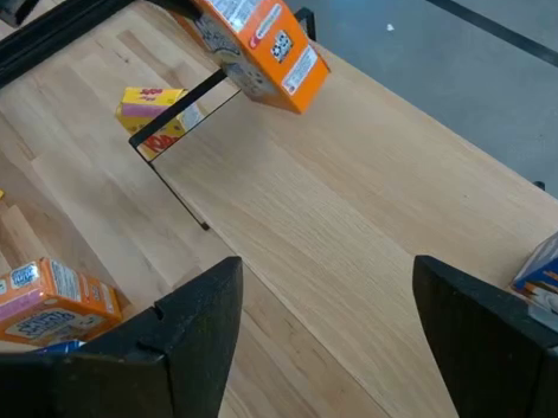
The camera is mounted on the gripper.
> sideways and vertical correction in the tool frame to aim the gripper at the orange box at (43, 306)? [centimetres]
Left 23cm / down 14cm
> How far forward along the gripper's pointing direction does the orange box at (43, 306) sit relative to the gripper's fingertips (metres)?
0.18m
